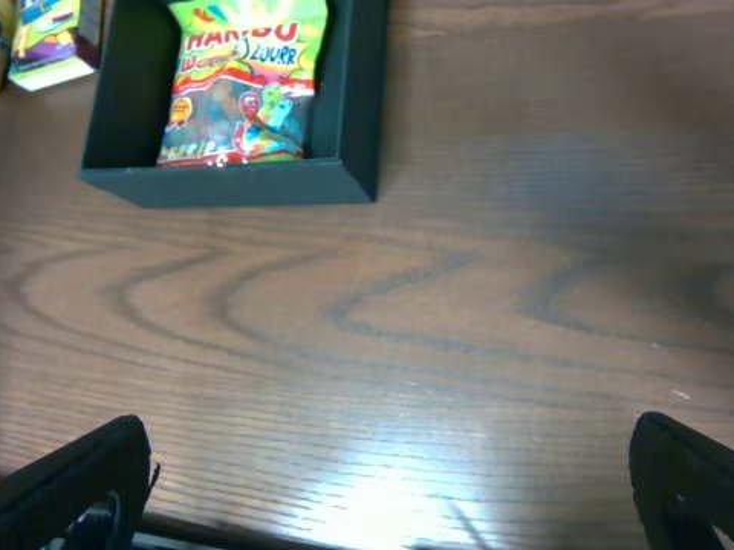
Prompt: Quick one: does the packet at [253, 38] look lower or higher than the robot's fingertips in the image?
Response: higher

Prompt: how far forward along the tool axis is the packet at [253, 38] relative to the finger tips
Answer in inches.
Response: 14.6 inches

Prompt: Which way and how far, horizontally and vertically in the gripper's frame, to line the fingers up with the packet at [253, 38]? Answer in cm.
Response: 10.7 centimeters to the left, 7.8 centimeters up

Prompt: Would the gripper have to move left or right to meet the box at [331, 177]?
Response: left

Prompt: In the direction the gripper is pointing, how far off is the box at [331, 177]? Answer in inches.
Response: 9.8 inches

